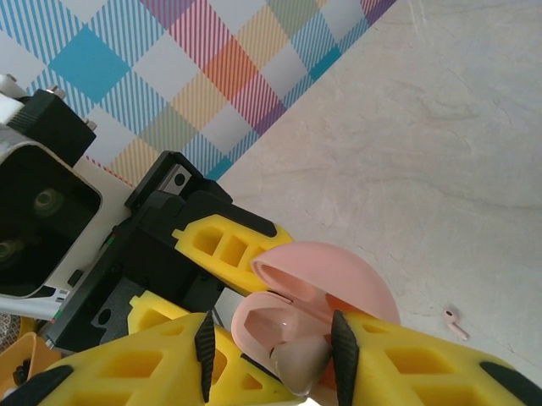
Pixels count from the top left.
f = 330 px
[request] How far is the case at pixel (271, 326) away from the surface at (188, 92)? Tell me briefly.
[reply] It's about 0.60 meters.
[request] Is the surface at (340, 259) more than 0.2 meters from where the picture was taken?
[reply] No
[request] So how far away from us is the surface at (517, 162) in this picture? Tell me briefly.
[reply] Maybe 0.39 meters.
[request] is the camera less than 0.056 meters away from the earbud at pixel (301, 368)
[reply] No
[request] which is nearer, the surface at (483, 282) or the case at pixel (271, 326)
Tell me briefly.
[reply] The case at pixel (271, 326), by the look of it.
